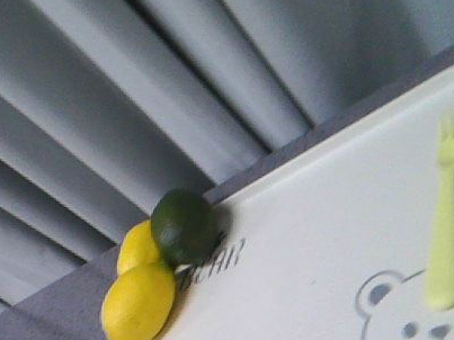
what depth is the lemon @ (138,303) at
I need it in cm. Roughly 51.1 cm
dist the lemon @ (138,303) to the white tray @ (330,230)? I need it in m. Roughly 0.182 m
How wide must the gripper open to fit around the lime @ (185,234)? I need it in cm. Roughly 6.3 cm
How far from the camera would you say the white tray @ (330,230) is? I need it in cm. Roughly 44.1 cm
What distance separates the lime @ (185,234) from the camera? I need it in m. Roughly 0.518 m
